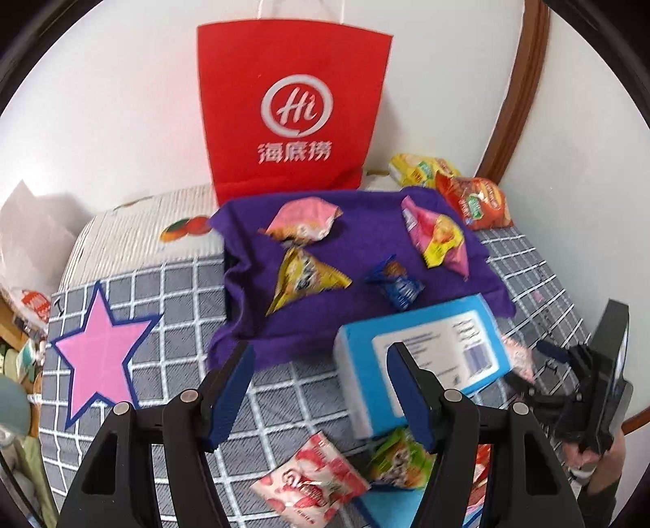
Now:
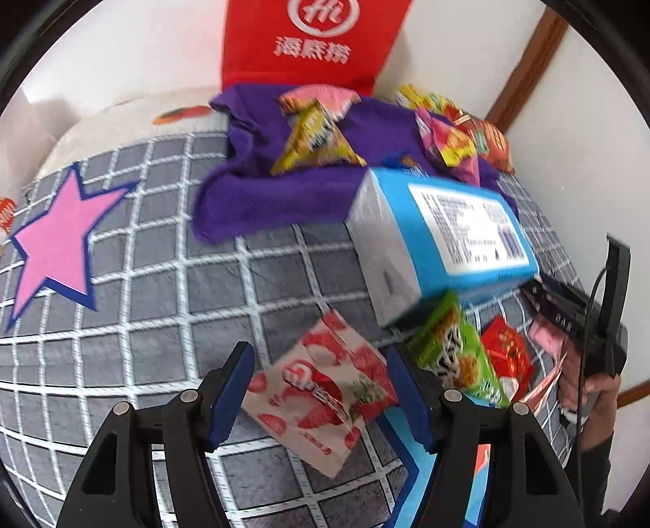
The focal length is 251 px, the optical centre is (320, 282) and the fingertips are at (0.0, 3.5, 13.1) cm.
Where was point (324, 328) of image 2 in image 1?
[310, 446]
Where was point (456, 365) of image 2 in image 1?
[404, 474]
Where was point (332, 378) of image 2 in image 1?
[314, 481]
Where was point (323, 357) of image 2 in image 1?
[308, 467]
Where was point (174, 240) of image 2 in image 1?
[197, 376]
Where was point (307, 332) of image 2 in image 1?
[299, 448]
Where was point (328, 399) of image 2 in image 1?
[311, 494]
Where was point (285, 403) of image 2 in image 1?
[284, 493]
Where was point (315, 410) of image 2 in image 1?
[302, 499]
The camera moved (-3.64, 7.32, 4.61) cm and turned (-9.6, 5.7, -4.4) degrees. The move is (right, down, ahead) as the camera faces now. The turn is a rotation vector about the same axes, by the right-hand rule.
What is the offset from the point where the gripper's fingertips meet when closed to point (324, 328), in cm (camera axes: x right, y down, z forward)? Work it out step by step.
Match in image 1: (310, 446)
Lens distortion: too large to triangulate
Estimated depth ≈ 14.0 cm
Right of the camera = (x - centre x) · depth / focal length = (324 - 320) · 14.0 / 251 = 0.2 cm
Down from the camera = (y - centre y) · depth / focal length = (328 - 282) · 14.0 / 251 = 2.6 cm
Offset = (right, down, depth) - fingertips = (0.2, 2.6, 14.0) - (0.0, 3.5, 13.1) = (0.2, -0.9, 0.9) cm
Between the fingers? maybe
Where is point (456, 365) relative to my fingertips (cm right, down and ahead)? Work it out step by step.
Match in image 1: (404, 474)
Lens distortion: significant, but it mostly cancels in the depth
With the camera's turn undone = (404, 474) rotated by (9.6, -5.7, 4.4) degrees = (359, 415)
Disparity in x = 359 - 456 = -97 px
Pixels from centre = 359 - 320 = 39 px
Depth = (focal length · move right - pixels from centre · move ahead) / disparity = (251 · (-3.64) - 39 · 4.61) / (-97) = (-913.64 - 179.79) / (-97) = -1093.43 / (-97) = 11.3 cm
Right of the camera ≈ 7.2 cm
Down from the camera ≈ 4.4 cm
Offset = (right, down, depth) - fingertips = (7.2, 4.4, 11.3) - (0.0, 3.5, 13.1) = (7.2, 0.9, -1.8) cm
Between the fingers? no
